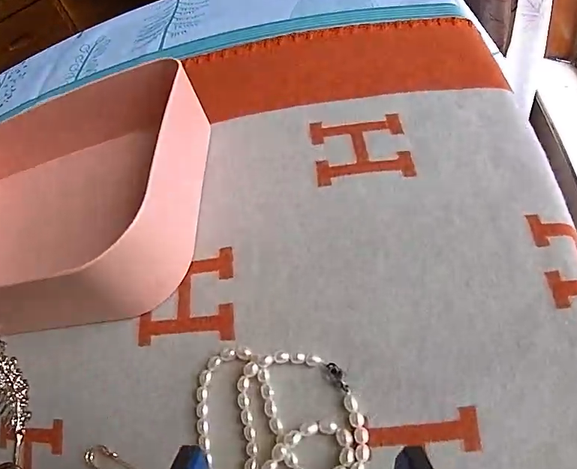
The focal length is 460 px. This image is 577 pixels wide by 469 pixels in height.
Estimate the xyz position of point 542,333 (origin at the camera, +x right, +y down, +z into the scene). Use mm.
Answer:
(96, 33, 151)

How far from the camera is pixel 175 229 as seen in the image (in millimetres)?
192

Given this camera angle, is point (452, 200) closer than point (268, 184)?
Yes

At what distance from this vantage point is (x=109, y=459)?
16.1 cm

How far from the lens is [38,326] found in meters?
0.201

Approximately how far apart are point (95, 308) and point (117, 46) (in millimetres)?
272

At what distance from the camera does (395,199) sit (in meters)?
0.199

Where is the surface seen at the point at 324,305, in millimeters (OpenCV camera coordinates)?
(14, 28, 179)

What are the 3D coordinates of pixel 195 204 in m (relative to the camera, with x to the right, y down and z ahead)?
(-0.044, -0.015, 0.218)

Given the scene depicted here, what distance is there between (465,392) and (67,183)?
24.8 cm

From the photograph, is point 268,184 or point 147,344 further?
point 268,184

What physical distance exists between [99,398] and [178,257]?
0.072 meters

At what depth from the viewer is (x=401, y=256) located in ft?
0.600

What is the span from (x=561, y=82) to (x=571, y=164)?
0.710 ft

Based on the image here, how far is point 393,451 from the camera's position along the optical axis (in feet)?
0.466

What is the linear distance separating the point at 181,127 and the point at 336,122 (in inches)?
3.06

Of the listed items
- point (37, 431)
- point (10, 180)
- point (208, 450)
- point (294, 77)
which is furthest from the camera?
point (10, 180)

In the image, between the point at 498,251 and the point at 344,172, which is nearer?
the point at 498,251

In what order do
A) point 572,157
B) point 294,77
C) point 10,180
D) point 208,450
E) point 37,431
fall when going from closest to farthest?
1. point 208,450
2. point 37,431
3. point 294,77
4. point 10,180
5. point 572,157

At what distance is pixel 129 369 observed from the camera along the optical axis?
18.4 centimetres

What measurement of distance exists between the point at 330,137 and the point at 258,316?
0.327 feet

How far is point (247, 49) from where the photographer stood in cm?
29.3

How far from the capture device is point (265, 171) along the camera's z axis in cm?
22.5
